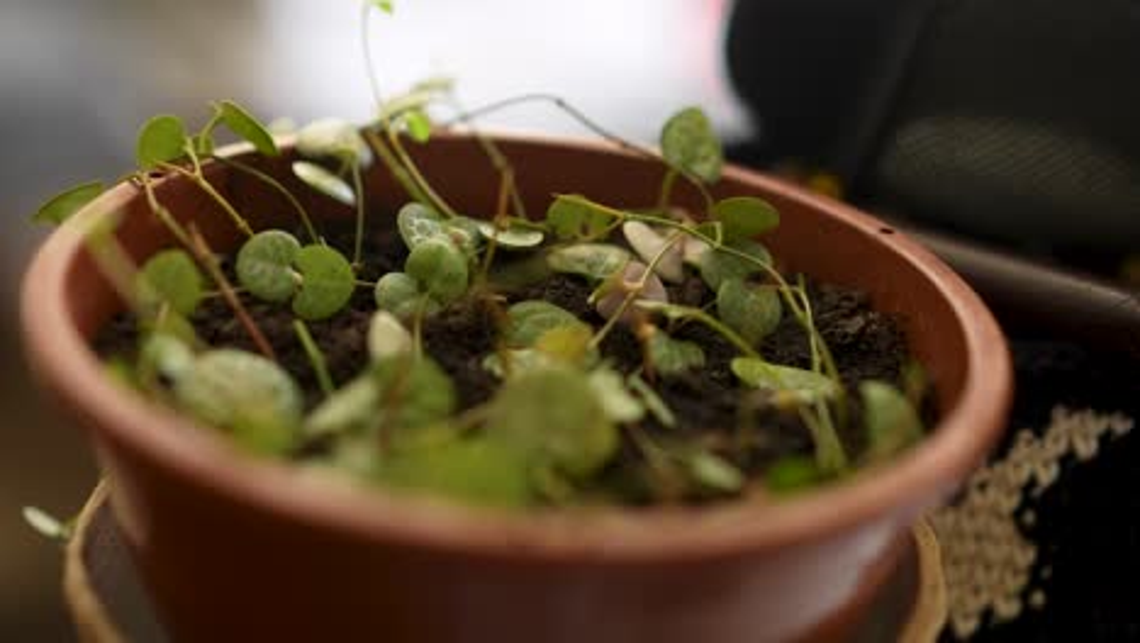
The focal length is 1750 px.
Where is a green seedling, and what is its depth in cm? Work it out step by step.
Location: (295, 274)
Opposite edges: (239, 254), (351, 295)
Size in pixels = √((351 - 239)² + (295 - 254)²) = 119 px
Physical size ≈ 1.7 cm
Depth = focal length × physical size / size in pixels = 1750 × 1.7 / 119 = 25.0 cm
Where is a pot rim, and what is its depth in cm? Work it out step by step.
Location: (534, 529)
Opposite edges: (37, 376), (980, 456)
Size in pixels = √((980 - 37)² + (456 - 376)²) = 946 px
Physical size ≈ 10.5 cm
Depth = focal length × physical size / size in pixels = 1750 × 10.5 / 946 = 19.4 cm
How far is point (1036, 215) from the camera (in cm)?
32.9
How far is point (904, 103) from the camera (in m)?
0.338
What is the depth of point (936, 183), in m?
0.337
